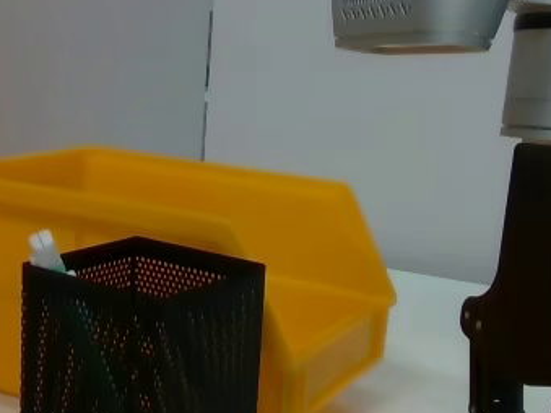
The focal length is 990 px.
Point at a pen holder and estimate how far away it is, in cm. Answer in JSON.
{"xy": [143, 342], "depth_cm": 35.9}
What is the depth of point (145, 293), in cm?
44.4
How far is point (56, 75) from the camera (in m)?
0.685
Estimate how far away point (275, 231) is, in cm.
56.6
